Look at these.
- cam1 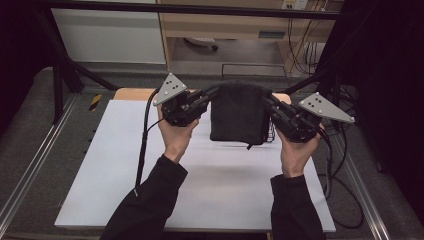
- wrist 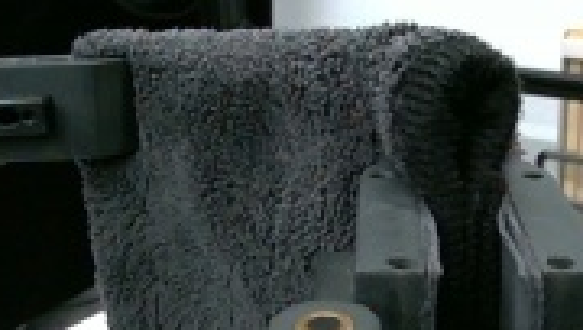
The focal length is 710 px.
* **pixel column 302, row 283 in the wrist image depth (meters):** 0.134
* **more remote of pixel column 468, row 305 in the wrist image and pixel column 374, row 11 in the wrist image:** pixel column 374, row 11 in the wrist image
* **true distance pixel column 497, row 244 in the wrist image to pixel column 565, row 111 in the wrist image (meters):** 1.489
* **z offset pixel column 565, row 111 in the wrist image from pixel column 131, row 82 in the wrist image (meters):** 1.281
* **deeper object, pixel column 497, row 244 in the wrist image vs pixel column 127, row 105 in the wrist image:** pixel column 127, row 105 in the wrist image
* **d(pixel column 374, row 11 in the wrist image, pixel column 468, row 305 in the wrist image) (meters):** 1.684
